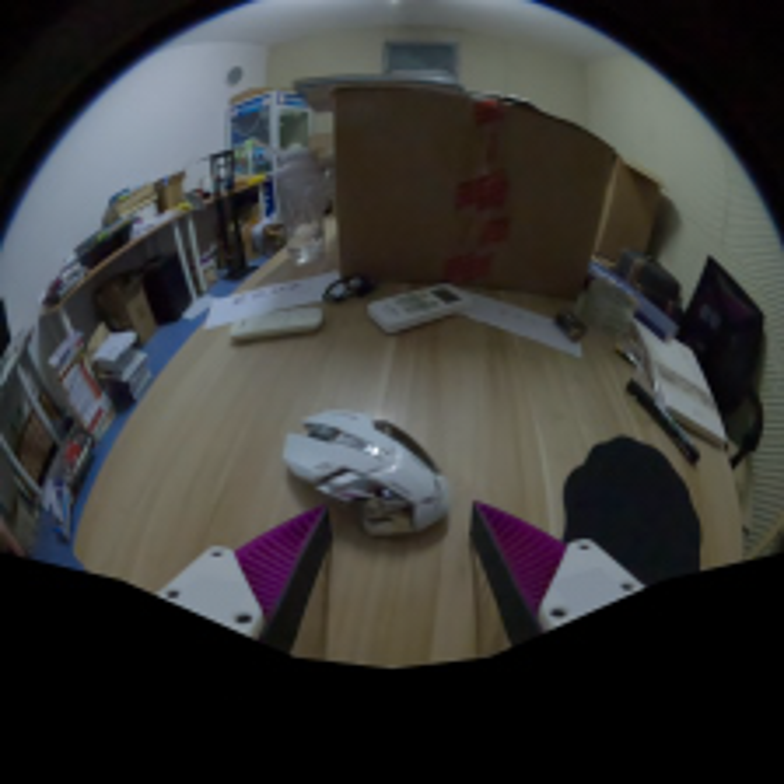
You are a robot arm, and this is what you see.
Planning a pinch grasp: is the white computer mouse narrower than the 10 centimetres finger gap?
Yes.
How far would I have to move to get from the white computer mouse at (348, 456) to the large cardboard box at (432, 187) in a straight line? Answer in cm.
35.6 centimetres
